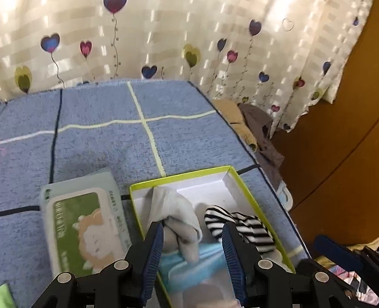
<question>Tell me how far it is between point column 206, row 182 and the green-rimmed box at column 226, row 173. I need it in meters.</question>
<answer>approx. 0.034 m</answer>
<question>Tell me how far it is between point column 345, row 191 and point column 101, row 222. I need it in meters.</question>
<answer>approx. 0.974 m</answer>
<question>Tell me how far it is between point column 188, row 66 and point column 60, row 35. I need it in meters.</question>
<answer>approx. 0.391 m</answer>
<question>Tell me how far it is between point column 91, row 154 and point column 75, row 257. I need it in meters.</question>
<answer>approx. 0.185 m</answer>
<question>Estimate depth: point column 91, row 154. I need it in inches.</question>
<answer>approx. 10.7 in</answer>
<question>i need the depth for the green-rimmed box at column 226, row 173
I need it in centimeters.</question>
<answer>approx. 29.2 cm</answer>
